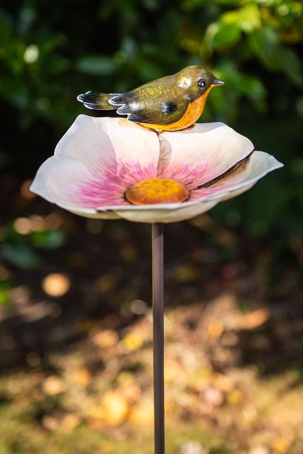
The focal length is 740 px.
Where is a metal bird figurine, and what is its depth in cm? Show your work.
Position in the image: (160, 100)
Edge pixels: (85, 106), (222, 84)
Apparent size = √((222 - 85)² + (106 - 84)²) = 139 px
Physical size ≈ 12.0 cm
Depth = focal length × physical size / apparent size = 740 × 12.0 / 139 = 63.9 cm
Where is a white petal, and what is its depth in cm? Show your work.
Position in the image: (166, 213)
Edge pixels: (116, 214), (216, 203)
Apparent size = √((216 - 116)² + (214 - 203)²) = 101 px
Physical size ≈ 7.8 cm
Depth = focal length × physical size / apparent size = 740 × 7.8 / 101 = 57.1 cm
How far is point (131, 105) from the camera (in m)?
0.639
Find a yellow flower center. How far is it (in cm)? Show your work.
Position in the image: (157, 192)
Edge pixels: (125, 193), (188, 191)
Apparent size = √((188 - 125)² + (193 - 191)²) = 63 px
Physical size ≈ 5.3 cm
Depth = focal length × physical size / apparent size = 740 × 5.3 / 63 = 62.3 cm
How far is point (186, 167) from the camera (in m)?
0.669
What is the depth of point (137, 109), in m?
0.638
